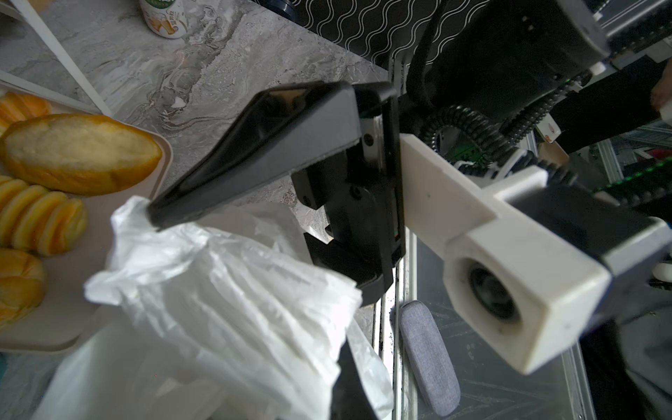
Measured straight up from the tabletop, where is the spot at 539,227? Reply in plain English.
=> Its height is 0.354 meters.
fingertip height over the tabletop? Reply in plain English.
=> I'd estimate 0.291 meters.
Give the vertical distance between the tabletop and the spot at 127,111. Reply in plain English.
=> Its height is 0.000 meters.
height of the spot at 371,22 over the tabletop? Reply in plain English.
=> It's 0.051 meters up.
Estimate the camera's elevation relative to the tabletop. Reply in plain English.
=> It's 0.390 meters up.
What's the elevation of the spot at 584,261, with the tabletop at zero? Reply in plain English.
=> Its height is 0.361 meters.
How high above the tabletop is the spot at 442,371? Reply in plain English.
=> It's 0.035 meters up.
